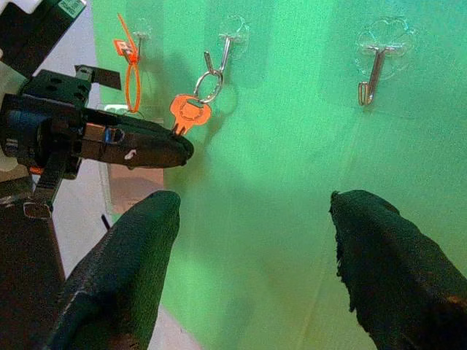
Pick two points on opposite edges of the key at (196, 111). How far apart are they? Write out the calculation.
True span ≈ 2.5 cm
Endpoints: (174, 115), (211, 110)
Apparent span = √((211 − 174)² + (115 − 110)²) = 37 px
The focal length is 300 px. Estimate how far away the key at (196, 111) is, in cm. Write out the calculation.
Distance = focal length × true span / apparent span = 300 × 2.5 / 37 = 20.3 cm
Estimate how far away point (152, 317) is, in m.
0.08
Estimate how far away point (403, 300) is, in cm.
6.4
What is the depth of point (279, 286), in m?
0.20
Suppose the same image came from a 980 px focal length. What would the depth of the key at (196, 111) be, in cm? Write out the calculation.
Distance = focal length × true span / apparent span = 980 × 2.5 / 37 = 66.2 cm
